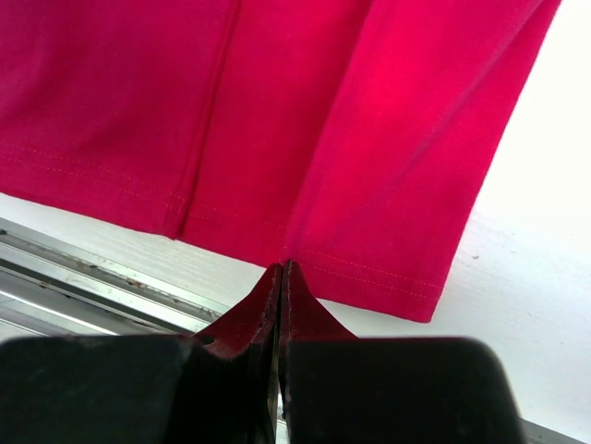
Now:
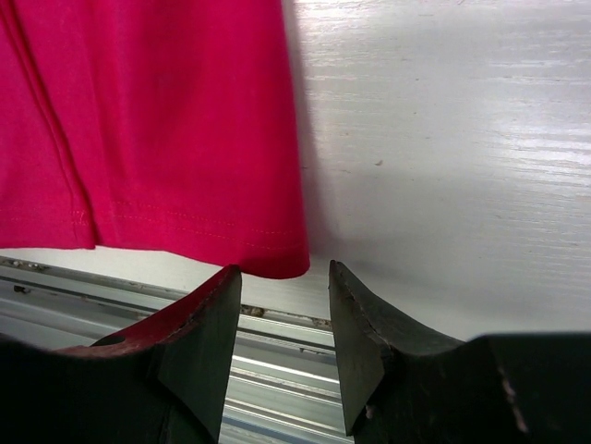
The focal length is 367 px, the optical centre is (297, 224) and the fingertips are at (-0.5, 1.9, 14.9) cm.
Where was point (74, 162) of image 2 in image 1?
[203, 150]
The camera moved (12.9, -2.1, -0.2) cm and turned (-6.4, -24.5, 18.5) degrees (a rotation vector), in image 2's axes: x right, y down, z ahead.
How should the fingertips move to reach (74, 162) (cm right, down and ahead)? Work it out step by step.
Same point in image 1: (203, 150)
Lens distortion: small
Without the rotation = (203, 150) rotated by (6.4, 24.5, -18.5) degrees = (334, 118)
Disparity in x = 334 - 74 = 260 px
Pixels from centre = 334 - 297 = 37 px
Depth = (focal length * move right - pixels from centre * move ahead) / disparity = (367 * 12.9 - 37 * (-0.2)) / 260 = (4734.3 - (-7.4)) / 260 = 4741.7 / 260 = 18.2 cm
Right of the camera = (x - centre x) * depth / focal length = (74 - 297) * 18.2 / 367 = -11.1 cm
Down from the camera = (y - centre y) * depth / focal length = (162 - 224) * 18.2 / 367 = -3.1 cm
Offset = (right, down, depth) - fingertips = (-11.1, -3.1, 18.2) - (-0.5, 1.9, 14.9) = (-10.6, -5.0, 3.3) cm
Between the fingers? no
